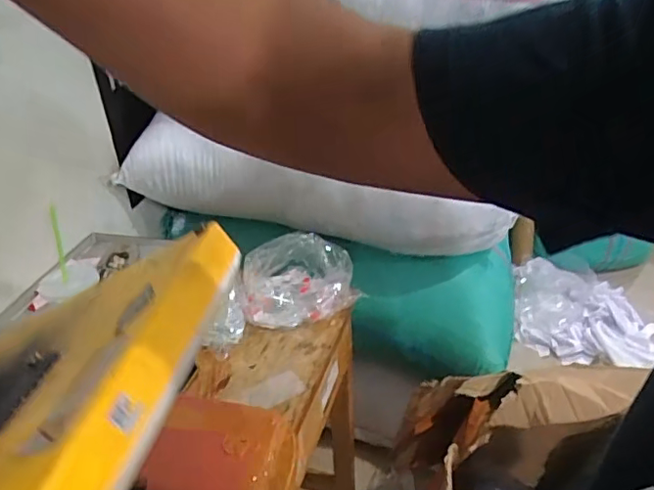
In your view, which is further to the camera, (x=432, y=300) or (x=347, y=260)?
(x=432, y=300)

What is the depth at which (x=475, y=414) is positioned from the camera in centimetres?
103.2

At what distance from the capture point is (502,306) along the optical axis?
1.28m

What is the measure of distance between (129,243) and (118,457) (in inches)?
33.72

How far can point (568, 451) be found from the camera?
122.3 cm

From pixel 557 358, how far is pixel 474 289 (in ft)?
2.28

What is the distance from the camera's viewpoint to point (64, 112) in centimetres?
104.1

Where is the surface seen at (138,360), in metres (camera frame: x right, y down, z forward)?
(-0.126, 0.077, 0.361)

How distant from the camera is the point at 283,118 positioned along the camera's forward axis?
323 mm

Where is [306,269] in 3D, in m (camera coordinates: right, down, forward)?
(-0.037, 0.045, 1.005)

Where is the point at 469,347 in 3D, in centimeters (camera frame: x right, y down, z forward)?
(32.2, 23.5, 126.8)

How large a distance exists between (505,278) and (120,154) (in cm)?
91.2

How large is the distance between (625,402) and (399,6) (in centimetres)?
79.8

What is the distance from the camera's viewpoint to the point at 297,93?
12.15 inches

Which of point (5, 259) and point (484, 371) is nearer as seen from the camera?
point (5, 259)

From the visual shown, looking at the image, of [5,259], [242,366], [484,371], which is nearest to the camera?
[242,366]

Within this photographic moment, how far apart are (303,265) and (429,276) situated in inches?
16.07

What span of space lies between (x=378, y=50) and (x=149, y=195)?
1089mm

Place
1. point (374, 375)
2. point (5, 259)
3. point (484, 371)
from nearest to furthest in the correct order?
point (5, 259), point (484, 371), point (374, 375)

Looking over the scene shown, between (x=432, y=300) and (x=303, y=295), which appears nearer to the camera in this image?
(x=303, y=295)

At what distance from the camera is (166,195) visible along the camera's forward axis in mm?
1305

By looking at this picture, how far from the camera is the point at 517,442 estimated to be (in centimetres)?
121.1

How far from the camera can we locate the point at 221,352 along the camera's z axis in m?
0.86
